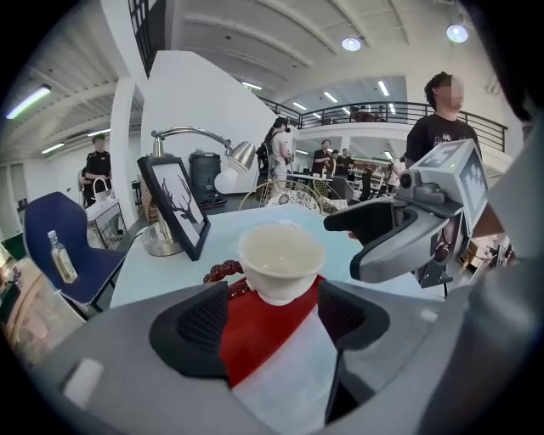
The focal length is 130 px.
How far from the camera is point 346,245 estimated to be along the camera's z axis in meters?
0.310

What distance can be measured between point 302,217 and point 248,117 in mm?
3311

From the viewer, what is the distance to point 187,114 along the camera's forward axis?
1.859 metres

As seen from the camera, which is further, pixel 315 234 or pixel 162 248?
pixel 315 234

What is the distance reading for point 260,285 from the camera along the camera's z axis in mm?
122

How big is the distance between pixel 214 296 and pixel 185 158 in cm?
301.2

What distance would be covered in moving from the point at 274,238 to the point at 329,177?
6.789 ft

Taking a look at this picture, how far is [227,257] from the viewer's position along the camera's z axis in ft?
0.801

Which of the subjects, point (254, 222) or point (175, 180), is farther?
point (254, 222)

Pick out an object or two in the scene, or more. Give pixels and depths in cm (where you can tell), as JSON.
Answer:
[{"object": "cup", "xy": [280, 260]}, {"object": "tray", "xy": [265, 327], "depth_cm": 12.6}]

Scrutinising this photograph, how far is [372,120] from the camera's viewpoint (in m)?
2.833

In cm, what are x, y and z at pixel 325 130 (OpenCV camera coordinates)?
(182.3, -303.8, 372.3)

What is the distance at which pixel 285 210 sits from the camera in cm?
51.8

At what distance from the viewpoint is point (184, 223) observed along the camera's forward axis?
0.717 ft

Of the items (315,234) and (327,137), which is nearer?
(315,234)

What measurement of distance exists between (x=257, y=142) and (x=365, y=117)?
3582 millimetres

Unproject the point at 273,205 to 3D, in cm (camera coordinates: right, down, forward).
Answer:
(0.2, -9.6, 92.6)

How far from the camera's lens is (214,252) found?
0.252 meters
